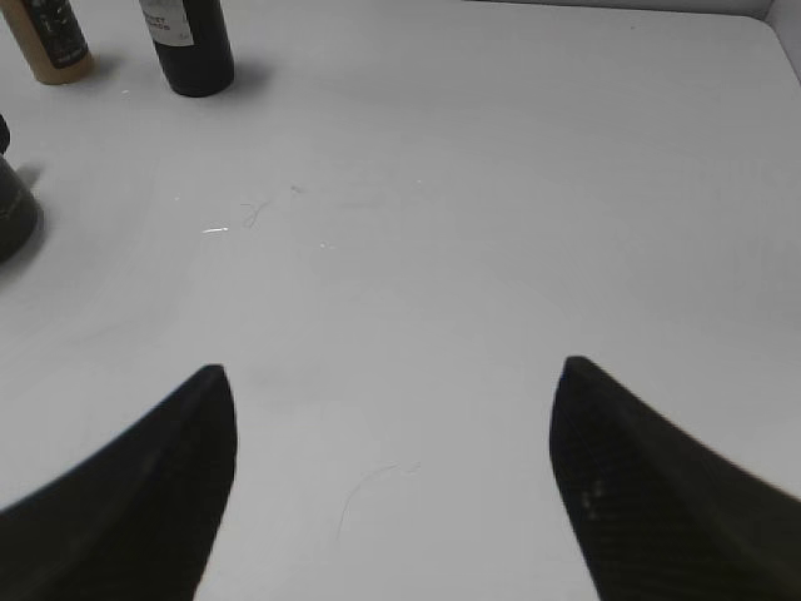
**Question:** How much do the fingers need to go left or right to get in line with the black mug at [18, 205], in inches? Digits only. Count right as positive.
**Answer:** -10

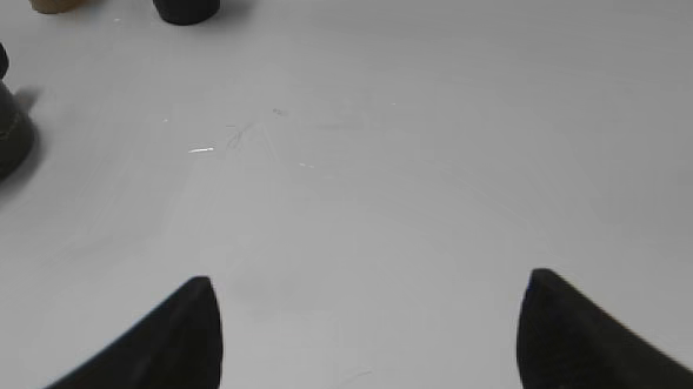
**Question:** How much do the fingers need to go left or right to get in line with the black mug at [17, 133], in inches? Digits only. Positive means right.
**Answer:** -10

